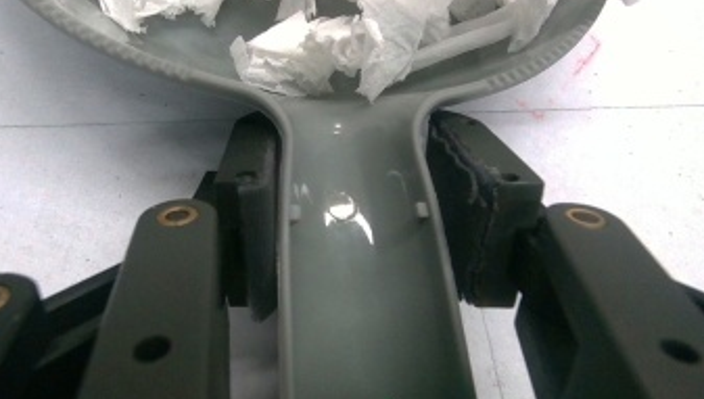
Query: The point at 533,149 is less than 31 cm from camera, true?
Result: yes
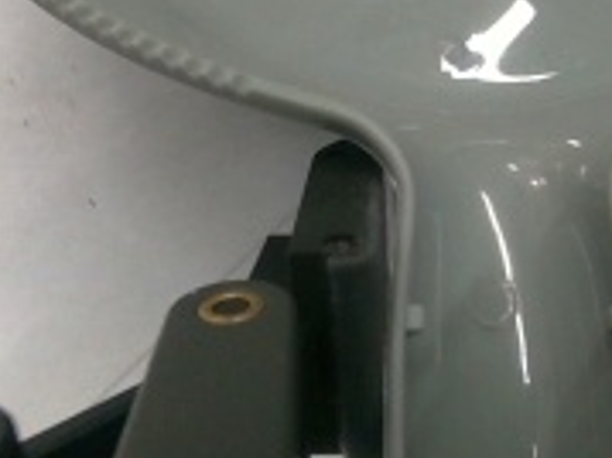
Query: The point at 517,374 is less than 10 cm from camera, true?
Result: yes
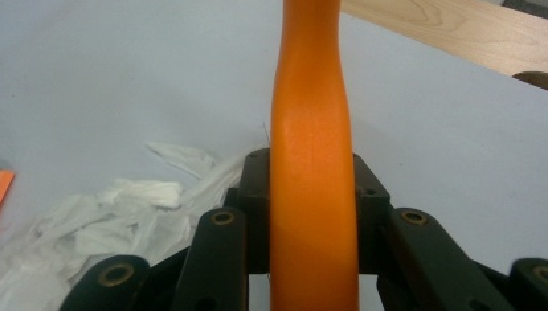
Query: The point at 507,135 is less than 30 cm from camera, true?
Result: yes
